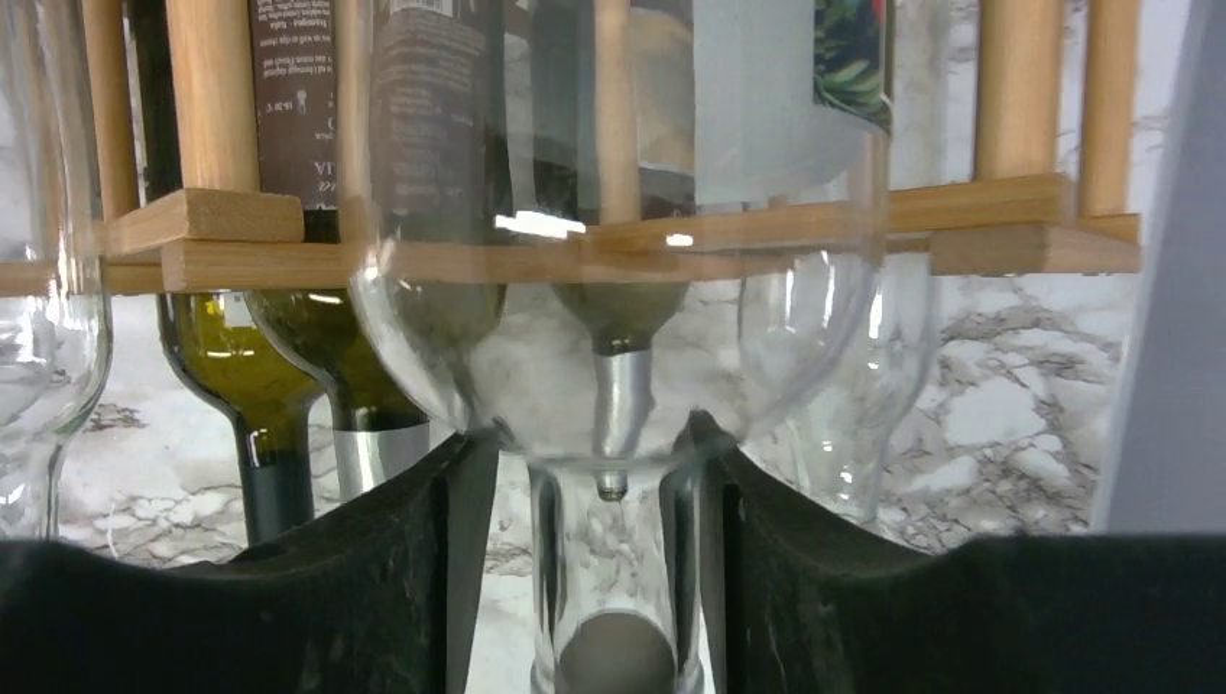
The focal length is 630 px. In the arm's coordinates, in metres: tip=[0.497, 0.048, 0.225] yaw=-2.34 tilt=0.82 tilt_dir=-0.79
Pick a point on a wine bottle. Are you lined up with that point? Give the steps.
Wine bottle: pixel (232, 369)
Where the gripper would land if lowered vertically: (594, 430)
Gap right in the picture ≈ -0.146 m
Gap up in the picture ≈ 0.009 m
Picture right, in the arm's axes = (cos(yaw), sin(yaw)) = (cos(-2.34), sin(-2.34)) = (-0.696, -0.718)
Picture up, in the arm's axes = (-sin(yaw), cos(yaw)) = (0.718, -0.696)
Move = gap right · picture right + gap up · picture up = -0.146 · (-0.696, -0.718) + 0.009 · (0.718, -0.696) = (0.108, 0.099) m
New position = tip + move = (0.497, 0.048) + (0.108, 0.099) = (0.605, 0.147) m
Distance to move = √(0.108² + 0.099²) = 0.147 m
Lined up (within 0.02 m)? 0.147 ≥ 0.02, so no
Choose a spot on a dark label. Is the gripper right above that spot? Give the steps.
Dark label: pixel (431, 42)
Where the gripper would land if lowered vertically: (594, 430)
Gap right in the picture ≈ -0.031 m
Gap up in the picture ≈ 0.083 m
Picture right, in the arm's axes = (cos(yaw), sin(yaw)) = (cos(-2.34), sin(-2.34)) = (-0.696, -0.718)
Picture up, in the arm's axes = (-sin(yaw), cos(yaw)) = (0.718, -0.696)
Move = gap right · picture right + gap up · picture up = -0.031 · (-0.696, -0.718) + 0.083 · (0.718, -0.696) = (0.081, -0.036) m
New position = tip + move = (0.497, 0.048) + (0.081, -0.036) = (0.578, 0.012) m
Distance to move = √(0.081² + (-0.036)²) = 0.089 m
Lined up (within 0.02 m)? 0.089 ≥ 0.02, so no
